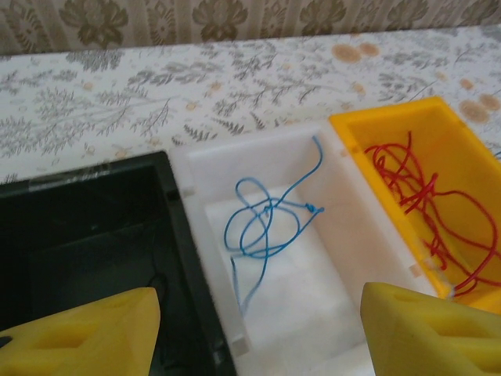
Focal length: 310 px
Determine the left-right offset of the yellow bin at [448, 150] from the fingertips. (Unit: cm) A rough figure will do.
17 centimetres to the right
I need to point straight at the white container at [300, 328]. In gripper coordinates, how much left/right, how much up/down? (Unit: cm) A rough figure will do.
3 centimetres to the right / 12 centimetres down
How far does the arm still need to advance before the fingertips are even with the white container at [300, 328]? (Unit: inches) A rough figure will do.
3 inches
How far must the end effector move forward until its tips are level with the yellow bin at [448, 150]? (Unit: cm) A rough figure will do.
19 centimetres
